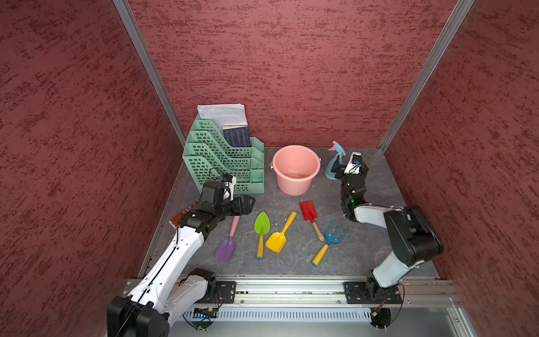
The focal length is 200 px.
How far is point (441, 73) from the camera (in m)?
0.830
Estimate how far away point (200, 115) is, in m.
1.028
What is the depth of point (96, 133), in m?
0.632
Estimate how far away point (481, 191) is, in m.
0.667
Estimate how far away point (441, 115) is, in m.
0.833
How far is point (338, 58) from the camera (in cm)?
85.6
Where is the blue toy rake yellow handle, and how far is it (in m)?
(330, 239), 0.894 m
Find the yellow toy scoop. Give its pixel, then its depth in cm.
(276, 242), 86.9 cm
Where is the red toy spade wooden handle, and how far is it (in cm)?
(310, 213), 96.2 cm
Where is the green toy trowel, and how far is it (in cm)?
(262, 222), 92.7 cm
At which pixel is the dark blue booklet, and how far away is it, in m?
(237, 137), 1.100 m
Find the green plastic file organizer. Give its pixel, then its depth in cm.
(206, 155), 92.2 cm
